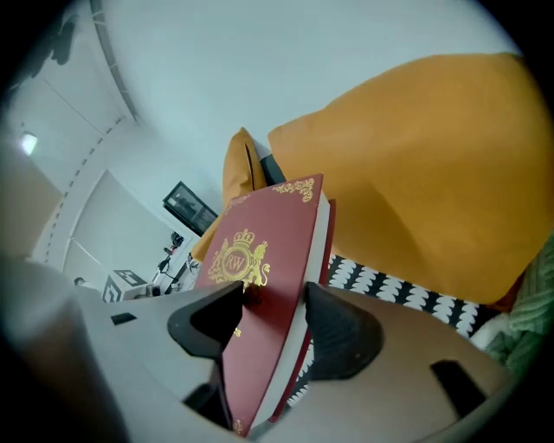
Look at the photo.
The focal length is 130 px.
Need depth of the spot at column 333, row 250 from the camera. Give it in centimeters. -> 36.1
Can you tell if the spot at column 371, row 286 is closer to the camera than the spot at column 254, row 326? (yes/no) -> no
Estimate, in the real 3D scene, the distance from the spot at column 333, row 250 to the spot at column 386, row 208. Give it in centimeters. -> 23.8
Can you tell how far the spot at column 178, row 222 is from the camera (centimeters)? -> 203.5
I want the one farther from the camera, the spot at column 295, row 125 or the spot at column 386, row 208. -> spot at column 295, row 125
At what distance from the camera does the spot at column 370, row 258 appear (centimeters)? -> 25.8
how far is it the spot at column 295, row 125 to the spot at column 254, row 326
Give it in centimeters. -> 29.4
Taking depth into account, what's the distance between the spot at column 178, row 222 and the spot at column 371, row 286 (centimeters)? -> 269.8
